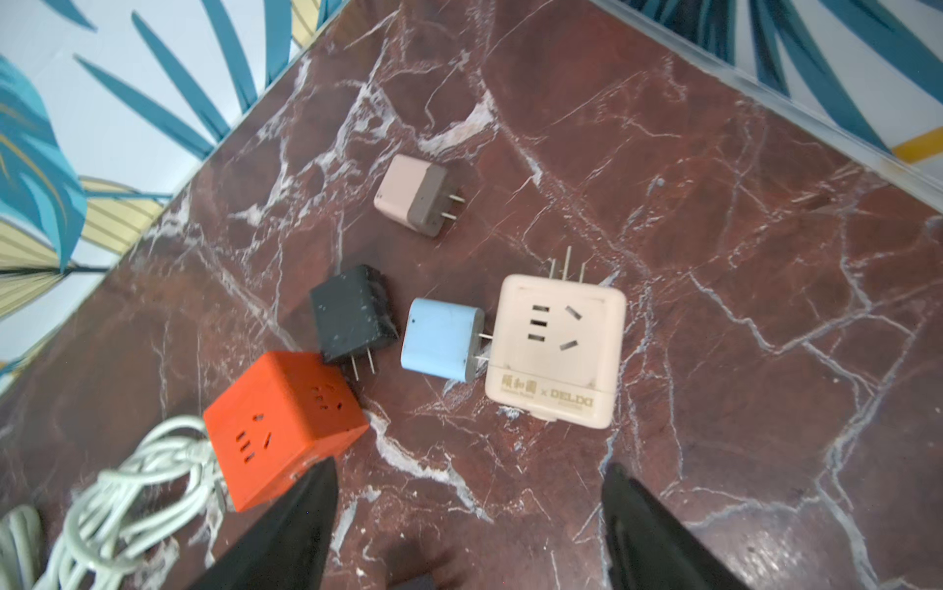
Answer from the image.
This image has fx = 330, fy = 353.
What depth does the camera see the blue plug seen at <440, 340> at?
[A] 19.7 centimeters [B] 12.4 centimeters
-> [A]
Which sits closer to the camera, the pale cube socket seen at <556, 350> or the orange cube socket seen at <285, 427>, in this frame?
[A] the pale cube socket [B] the orange cube socket
-> [A]
Can the hand, opened 4.4 centimeters, get around the pale cube socket seen at <556, 350>?
[A] Yes [B] No
-> [B]
Determine whether the pink plug seen at <413, 196> is narrower than 3 centimeters.
[A] Yes [B] No
-> [B]
What's the distance from my viewpoint to the black plug seen at <352, 313>?
[A] 13.7 centimeters [B] 34.6 centimeters [C] 21.8 centimeters [D] 8.7 centimeters
-> [C]
For this image, determine the depth of the bench seen at <715, 229>.
[A] 19.0 centimeters [B] 26.8 centimeters
-> [A]
Need depth of the pink plug seen at <413, 196> from the camera.
[A] 22.3 centimeters [B] 49.0 centimeters [C] 15.1 centimeters [D] 33.0 centimeters
-> [A]
